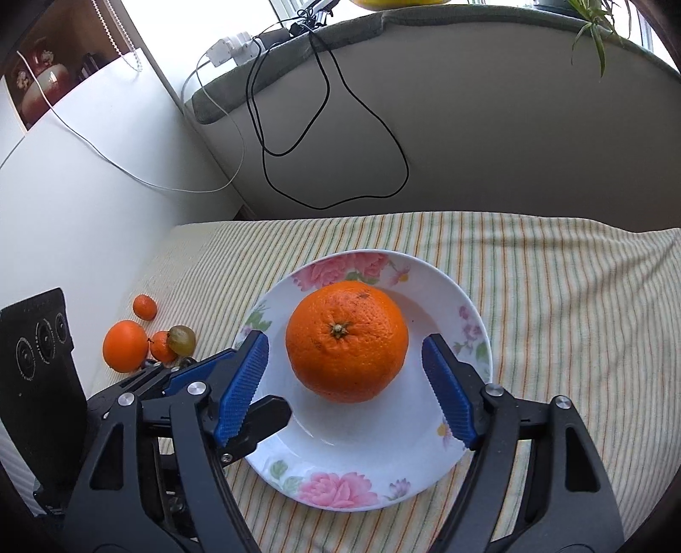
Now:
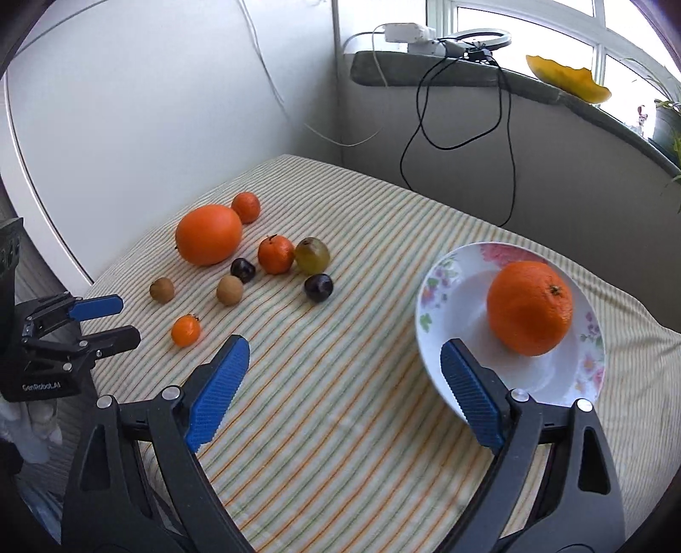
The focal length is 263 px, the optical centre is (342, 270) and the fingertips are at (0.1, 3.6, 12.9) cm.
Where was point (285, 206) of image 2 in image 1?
[171, 291]
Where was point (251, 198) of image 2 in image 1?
[143, 300]
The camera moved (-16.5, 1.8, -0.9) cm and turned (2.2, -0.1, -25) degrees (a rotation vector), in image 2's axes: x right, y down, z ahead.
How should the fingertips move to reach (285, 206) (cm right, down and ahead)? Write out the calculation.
Match in image 1: (171, 291)
Lens distortion: too large to triangulate
Estimated depth ≈ 33.2 cm
Right of the camera ≈ -7.5 cm
Down from the camera ≈ -8.4 cm
Offset = (right, down, depth) − fingertips = (-7.5, -8.4, 33.2) − (0.1, 3.6, 12.9) = (-7.6, -12.0, 20.3) cm
Between the fingers? no
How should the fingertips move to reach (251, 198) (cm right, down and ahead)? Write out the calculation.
Match in image 1: (143, 300)
Lens distortion: too large to triangulate
Estimated depth ≈ 29.9 cm
Right of the camera ≈ -11.1 cm
Down from the camera ≈ -8.8 cm
Offset = (right, down, depth) − fingertips = (-11.1, -8.8, 29.9) − (0.1, 3.6, 12.9) = (-11.2, -12.4, 17.0) cm
Between the fingers? no
